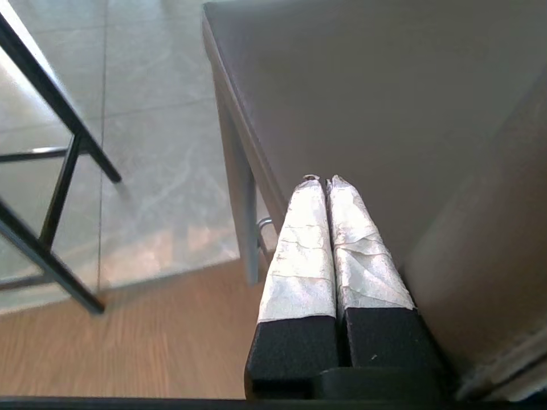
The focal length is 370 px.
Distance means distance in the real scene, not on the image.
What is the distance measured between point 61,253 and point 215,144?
0.48 m

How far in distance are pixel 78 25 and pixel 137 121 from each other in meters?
0.70

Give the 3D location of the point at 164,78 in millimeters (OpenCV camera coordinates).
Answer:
(-370, -434, 1286)

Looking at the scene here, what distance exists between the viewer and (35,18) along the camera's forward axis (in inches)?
61.16

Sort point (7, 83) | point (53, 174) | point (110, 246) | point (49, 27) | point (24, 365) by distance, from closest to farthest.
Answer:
point (24, 365), point (110, 246), point (53, 174), point (7, 83), point (49, 27)

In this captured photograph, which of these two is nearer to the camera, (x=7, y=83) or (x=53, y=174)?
(x=53, y=174)

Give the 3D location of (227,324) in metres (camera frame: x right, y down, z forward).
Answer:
(-0.092, 0.242, 0.747)

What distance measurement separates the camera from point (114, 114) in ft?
3.83

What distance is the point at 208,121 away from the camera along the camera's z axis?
114.2 centimetres

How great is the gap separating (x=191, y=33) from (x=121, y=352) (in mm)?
1231

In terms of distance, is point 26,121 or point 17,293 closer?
point 17,293

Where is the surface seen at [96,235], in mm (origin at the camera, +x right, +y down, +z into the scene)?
(-414, 72, 884)

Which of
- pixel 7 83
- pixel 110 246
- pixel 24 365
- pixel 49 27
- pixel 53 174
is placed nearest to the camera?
pixel 24 365

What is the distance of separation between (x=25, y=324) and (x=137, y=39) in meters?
1.12

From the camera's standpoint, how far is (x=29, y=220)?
3.027ft

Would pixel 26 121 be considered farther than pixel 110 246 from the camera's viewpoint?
Yes

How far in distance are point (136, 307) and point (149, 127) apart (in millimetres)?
578

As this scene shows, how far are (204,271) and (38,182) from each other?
21.04 inches

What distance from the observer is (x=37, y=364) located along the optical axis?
0.70 meters

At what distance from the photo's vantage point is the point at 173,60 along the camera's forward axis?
135.8 centimetres

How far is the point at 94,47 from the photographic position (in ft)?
4.66

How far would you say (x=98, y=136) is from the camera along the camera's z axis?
110.4cm

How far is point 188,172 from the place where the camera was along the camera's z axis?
1008 mm
